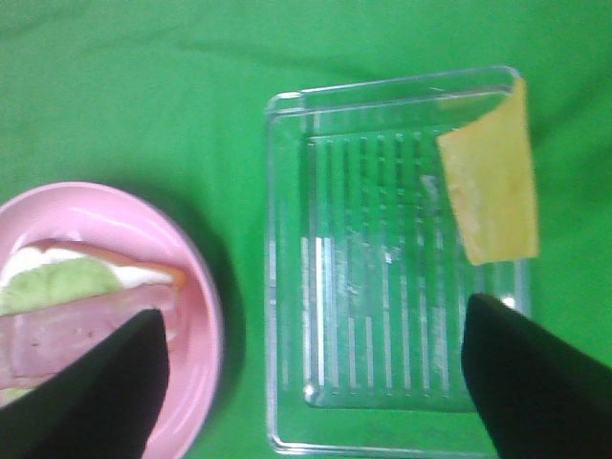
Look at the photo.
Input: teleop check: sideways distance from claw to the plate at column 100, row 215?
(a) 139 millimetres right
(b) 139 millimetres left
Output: b
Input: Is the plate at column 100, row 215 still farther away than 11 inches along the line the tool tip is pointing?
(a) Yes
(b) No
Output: b
